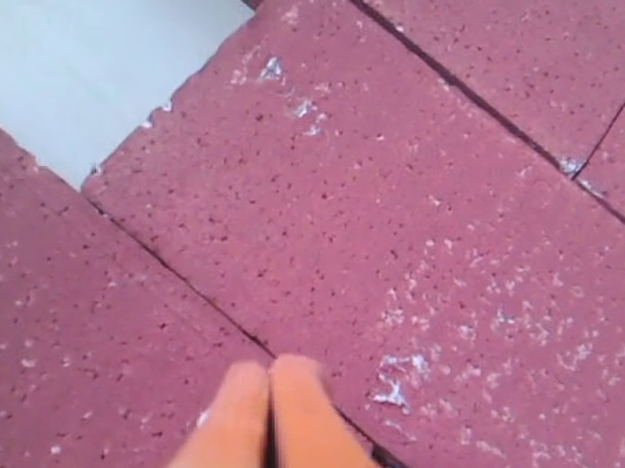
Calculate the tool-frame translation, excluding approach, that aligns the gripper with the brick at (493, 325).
73 millimeters right, 35 millimeters down
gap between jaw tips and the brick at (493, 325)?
125 millimeters
